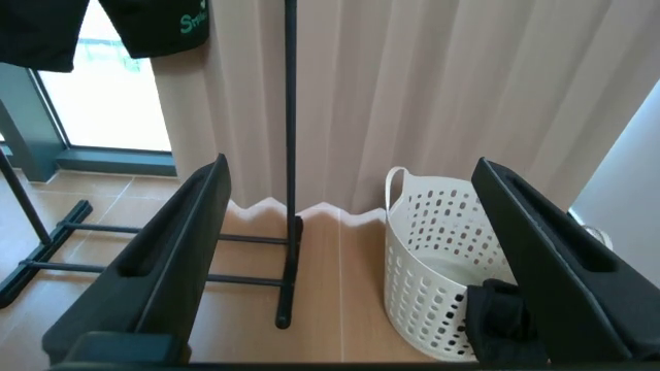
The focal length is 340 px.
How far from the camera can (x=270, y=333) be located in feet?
2.840

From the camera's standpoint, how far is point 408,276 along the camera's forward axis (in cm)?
72.5

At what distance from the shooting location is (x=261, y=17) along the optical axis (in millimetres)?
894

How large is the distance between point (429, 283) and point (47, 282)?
102.4 cm

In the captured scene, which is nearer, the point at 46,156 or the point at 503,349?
the point at 503,349

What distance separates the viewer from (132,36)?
27.95 inches

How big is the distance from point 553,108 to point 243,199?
102.2 cm

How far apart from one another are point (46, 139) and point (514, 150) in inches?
66.21

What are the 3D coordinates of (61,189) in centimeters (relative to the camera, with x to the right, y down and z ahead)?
(-101.3, 1.2, 125.3)

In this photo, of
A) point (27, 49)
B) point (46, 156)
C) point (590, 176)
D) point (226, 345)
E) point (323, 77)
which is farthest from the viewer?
point (46, 156)

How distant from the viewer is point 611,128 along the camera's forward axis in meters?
1.006

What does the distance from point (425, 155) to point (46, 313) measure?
1.135 metres

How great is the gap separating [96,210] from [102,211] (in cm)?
2.5

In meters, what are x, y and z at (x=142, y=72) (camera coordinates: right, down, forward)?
(-0.678, -0.413, 1.213)

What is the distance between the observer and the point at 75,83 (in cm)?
122.2

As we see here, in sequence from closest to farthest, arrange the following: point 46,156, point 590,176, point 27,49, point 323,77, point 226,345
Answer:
1. point 27,49
2. point 226,345
3. point 323,77
4. point 590,176
5. point 46,156

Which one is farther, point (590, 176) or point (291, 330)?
point (590, 176)

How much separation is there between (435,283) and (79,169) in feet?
4.635

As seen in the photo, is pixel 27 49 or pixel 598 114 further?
pixel 598 114

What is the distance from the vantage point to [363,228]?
120.8 cm

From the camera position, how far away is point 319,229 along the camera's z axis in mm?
1191

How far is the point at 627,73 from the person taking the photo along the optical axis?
921 mm

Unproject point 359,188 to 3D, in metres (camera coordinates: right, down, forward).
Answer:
(0.105, 0.007, 1.148)
